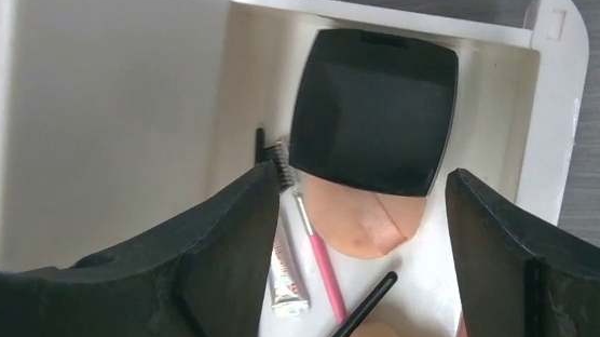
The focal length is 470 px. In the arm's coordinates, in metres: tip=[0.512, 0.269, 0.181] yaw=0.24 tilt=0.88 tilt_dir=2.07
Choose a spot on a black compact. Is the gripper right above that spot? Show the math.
Black compact: at (373, 109)
Where the gripper would land: (397, 161)
Offset right in the image ~ -0.010 m
Offset up in the image ~ 0.021 m
Image right, in the arm's axes = (cos(yaw), sin(yaw)) = (cos(0.24), sin(0.24)) = (0.971, 0.238)
Image up, in the arm's axes = (-sin(yaw), cos(yaw)) = (-0.238, 0.971)
Move = offset right * image right + offset up * image up = -0.010 * (0.971, 0.238) + 0.021 * (-0.238, 0.971) = (-0.015, 0.018) m
New position = tip + move = (0.512, 0.269) + (-0.015, 0.018) = (0.497, 0.287) m
Distance to move = sqrt((-0.015)**2 + 0.018**2) = 0.023 m
Lined up (within 0.02 m)? 0.023 >= 0.02, so no
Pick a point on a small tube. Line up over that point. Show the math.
Small tube: at (288, 293)
Where the gripper would land: (397, 161)
Offset right in the image ~ -0.062 m
Offset up in the image ~ -0.072 m
Image right, in the arm's axes = (cos(yaw), sin(yaw)) = (cos(0.24), sin(0.24)) = (0.971, 0.238)
Image up, in the arm's axes = (-sin(yaw), cos(yaw)) = (-0.238, 0.971)
Move = offset right * image right + offset up * image up = -0.062 * (0.971, 0.238) + (-0.072) * (-0.238, 0.971) = (-0.043, -0.085) m
New position = tip + move = (0.512, 0.269) + (-0.043, -0.085) = (0.469, 0.184) m
Distance to move = sqrt((-0.043)**2 + (-0.085)**2) = 0.095 m
Already lined up (within 0.02 m)? 0.095 >= 0.02, so no
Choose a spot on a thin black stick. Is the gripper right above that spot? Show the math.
Thin black stick: at (354, 320)
Where the gripper would land: (397, 161)
Offset right in the image ~ -0.026 m
Offset up in the image ~ -0.080 m
Image right, in the arm's axes = (cos(yaw), sin(yaw)) = (cos(0.24), sin(0.24)) = (0.971, 0.238)
Image up, in the arm's axes = (-sin(yaw), cos(yaw)) = (-0.238, 0.971)
Move = offset right * image right + offset up * image up = -0.026 * (0.971, 0.238) + (-0.080) * (-0.238, 0.971) = (-0.006, -0.084) m
New position = tip + move = (0.512, 0.269) + (-0.006, -0.084) = (0.506, 0.185) m
Distance to move = sqrt((-0.006)**2 + (-0.084)**2) = 0.084 m
Lined up (within 0.02 m)? 0.084 >= 0.02, so no
